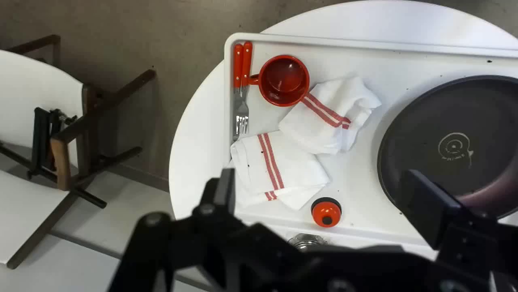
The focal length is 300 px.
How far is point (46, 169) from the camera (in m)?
1.207
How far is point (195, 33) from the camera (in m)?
1.374
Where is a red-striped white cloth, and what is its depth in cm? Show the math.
Pixel: (322, 123)
Endpoints: (302, 147), (364, 85)
Size in pixels = √((364 − 302)² + (147 − 85)²) = 88 px
Actual size ≈ 16.6 cm
Depth = focal length × actual size ÷ size in pixels = 300 × 16.6 ÷ 88 = 56.6 cm
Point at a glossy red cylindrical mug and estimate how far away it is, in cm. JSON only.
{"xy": [281, 79], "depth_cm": 58.8}
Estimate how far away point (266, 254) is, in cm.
8.5
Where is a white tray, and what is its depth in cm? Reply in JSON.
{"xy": [402, 69], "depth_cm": 55.6}
